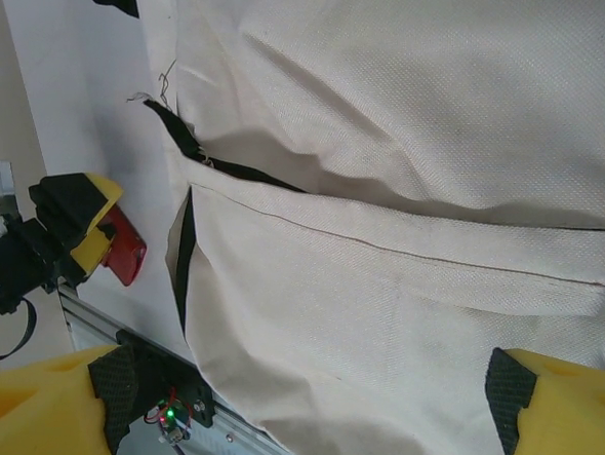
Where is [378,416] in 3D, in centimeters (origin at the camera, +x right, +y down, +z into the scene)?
(4.4, 10.9, 23.2)

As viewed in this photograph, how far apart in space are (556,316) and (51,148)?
61.8 cm

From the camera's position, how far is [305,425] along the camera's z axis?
27.3cm

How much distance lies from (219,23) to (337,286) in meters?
0.133

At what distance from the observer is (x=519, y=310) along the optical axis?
0.146 meters

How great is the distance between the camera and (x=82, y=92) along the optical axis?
457mm

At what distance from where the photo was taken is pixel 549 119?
127mm

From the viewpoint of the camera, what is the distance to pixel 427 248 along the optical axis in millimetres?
151

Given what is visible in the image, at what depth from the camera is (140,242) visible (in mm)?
461

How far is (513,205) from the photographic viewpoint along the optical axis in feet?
0.447

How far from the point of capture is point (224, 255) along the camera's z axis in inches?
10.61

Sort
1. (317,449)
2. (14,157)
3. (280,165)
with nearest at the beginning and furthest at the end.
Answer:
(280,165)
(317,449)
(14,157)

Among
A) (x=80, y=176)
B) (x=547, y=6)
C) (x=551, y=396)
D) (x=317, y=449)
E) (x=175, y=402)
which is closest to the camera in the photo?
(x=551, y=396)

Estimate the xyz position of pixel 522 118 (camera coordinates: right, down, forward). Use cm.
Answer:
(7.2, -3.6, 13.0)

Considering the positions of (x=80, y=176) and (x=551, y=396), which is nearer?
(x=551, y=396)

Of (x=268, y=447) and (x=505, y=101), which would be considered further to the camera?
(x=268, y=447)

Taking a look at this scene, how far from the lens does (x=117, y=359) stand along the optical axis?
88 millimetres

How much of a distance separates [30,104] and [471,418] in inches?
25.52

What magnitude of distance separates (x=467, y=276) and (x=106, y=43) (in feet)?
1.349

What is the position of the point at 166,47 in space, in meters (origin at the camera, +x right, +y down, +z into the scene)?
(-0.098, -0.129, 0.287)

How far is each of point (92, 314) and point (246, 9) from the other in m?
0.607

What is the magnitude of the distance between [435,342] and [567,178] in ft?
0.273

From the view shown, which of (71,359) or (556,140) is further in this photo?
(556,140)
